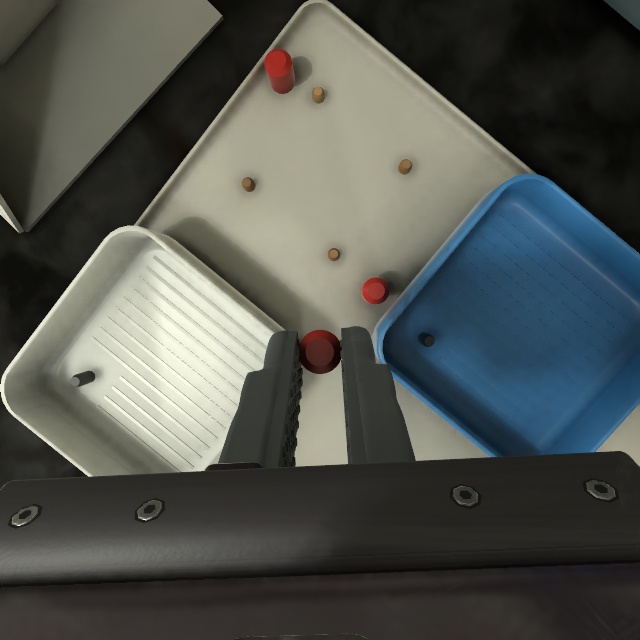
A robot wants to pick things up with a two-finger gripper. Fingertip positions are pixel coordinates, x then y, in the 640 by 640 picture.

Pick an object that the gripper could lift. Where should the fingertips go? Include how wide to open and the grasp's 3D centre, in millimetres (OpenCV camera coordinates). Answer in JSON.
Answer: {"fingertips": [[364, 262], [381, 320]], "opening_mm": 38, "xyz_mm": [34, -18, 268]}

